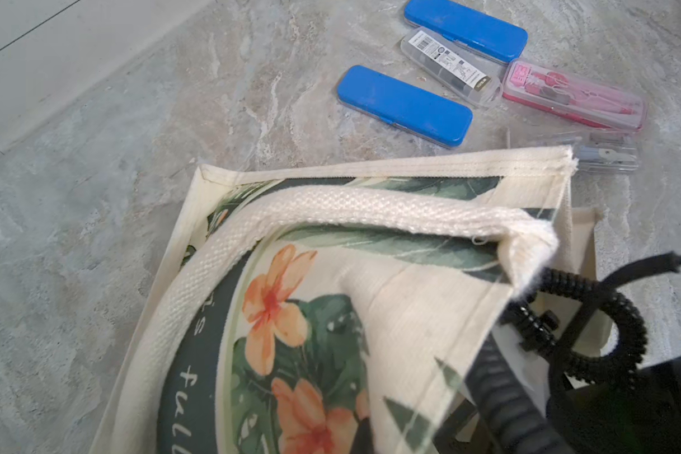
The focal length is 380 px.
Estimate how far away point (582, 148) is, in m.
0.409
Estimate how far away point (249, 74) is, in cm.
47.0
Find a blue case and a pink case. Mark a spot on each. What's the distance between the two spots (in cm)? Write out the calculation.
Blue case: at (437, 118), depth ≈ 42.5 cm
Pink case: at (586, 102), depth ≈ 42.2 cm
Difference across the image ≈ 16.9 cm
Depth difference = 42.5 − 42.2 = 0.3 cm
Total distance = √(difference across the image² + depth difference²) = √(16.9² + 0.3²) = 16.9 cm
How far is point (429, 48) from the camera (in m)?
0.463
